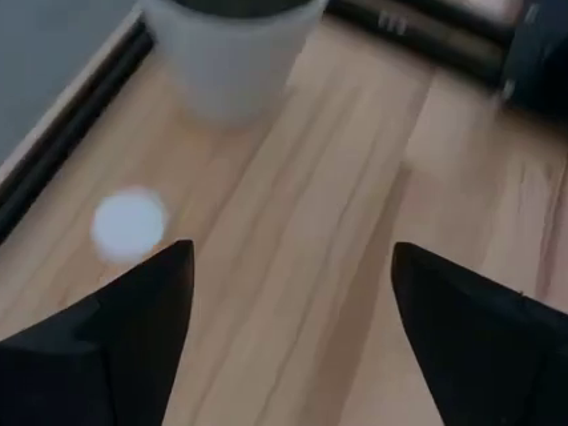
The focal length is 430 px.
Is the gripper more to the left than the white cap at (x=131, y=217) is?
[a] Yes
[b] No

[b] No

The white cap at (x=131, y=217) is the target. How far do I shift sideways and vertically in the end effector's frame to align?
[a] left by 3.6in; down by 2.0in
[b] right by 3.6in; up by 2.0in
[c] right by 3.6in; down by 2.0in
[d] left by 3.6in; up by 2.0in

[a] left by 3.6in; down by 2.0in

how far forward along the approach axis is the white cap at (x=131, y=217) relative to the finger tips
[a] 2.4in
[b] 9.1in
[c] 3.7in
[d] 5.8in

[d] 5.8in

